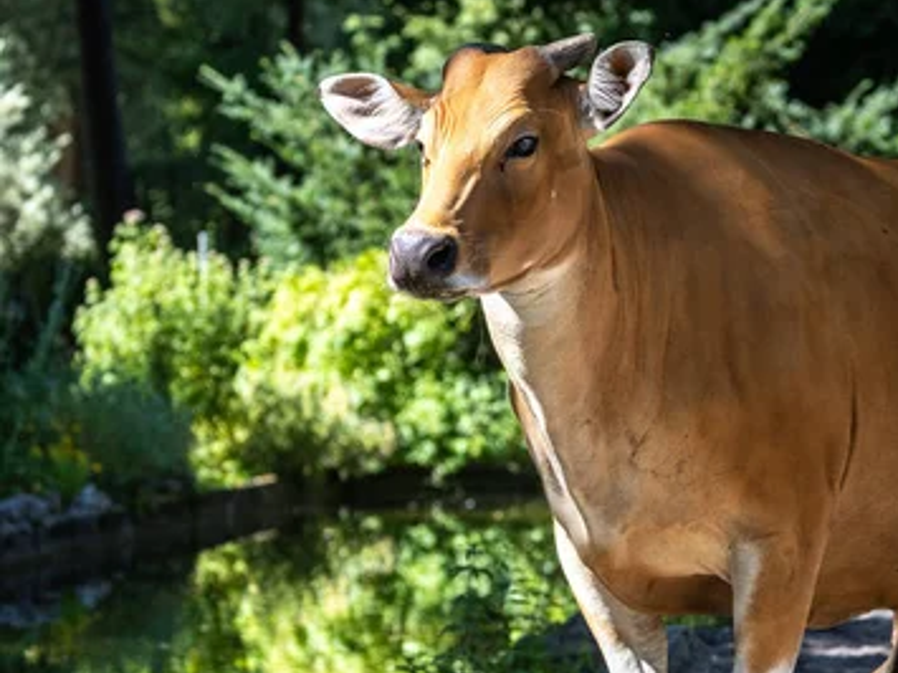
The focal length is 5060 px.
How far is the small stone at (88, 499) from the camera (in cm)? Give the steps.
Edge pixels: (65, 509), (116, 509)
Actual size ≈ 36.9 cm
Apparent size = 116 − 65 = 51 px
Depth = focal length × actual size / apparent size = 5060 × 36.9 / 51 = 3661.1 cm
